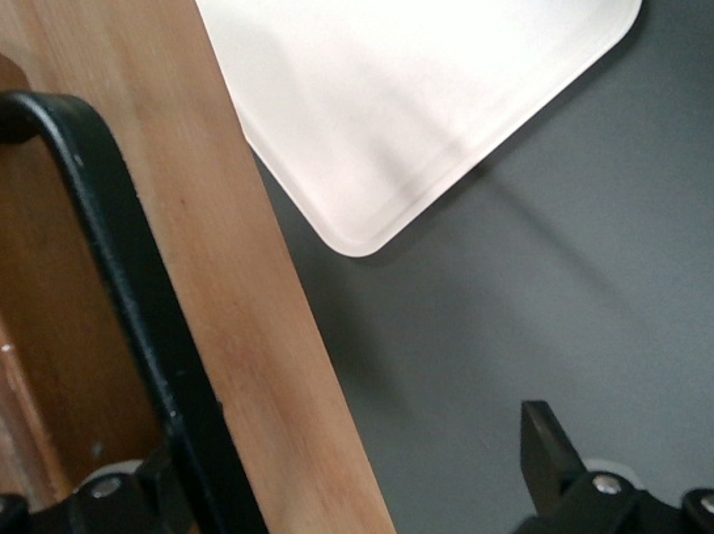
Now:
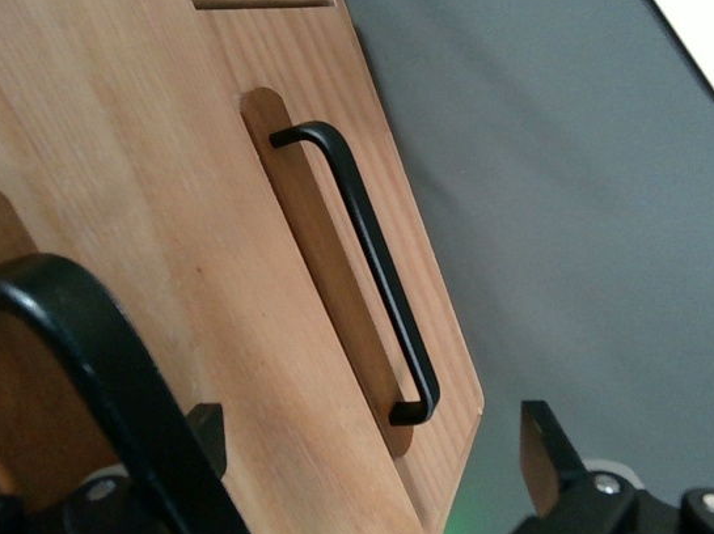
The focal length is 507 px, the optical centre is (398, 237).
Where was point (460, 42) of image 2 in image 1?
hidden
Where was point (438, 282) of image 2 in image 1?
hidden
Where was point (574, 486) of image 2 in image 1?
on the gripper
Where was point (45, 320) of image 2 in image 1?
on the gripper
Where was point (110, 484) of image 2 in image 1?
on the gripper
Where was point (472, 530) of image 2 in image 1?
out of view
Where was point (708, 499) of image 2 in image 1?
on the gripper
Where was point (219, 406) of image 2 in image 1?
on the gripper
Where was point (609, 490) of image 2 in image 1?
on the gripper
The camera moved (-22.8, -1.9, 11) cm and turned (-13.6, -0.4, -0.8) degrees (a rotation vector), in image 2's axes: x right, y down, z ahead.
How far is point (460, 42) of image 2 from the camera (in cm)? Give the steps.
Match in image 1: hidden, so can't triangulate
Depth ≈ 31.2 cm
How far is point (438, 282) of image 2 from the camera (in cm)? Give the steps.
Match in image 1: hidden, so can't triangulate
Depth ≈ 37.8 cm
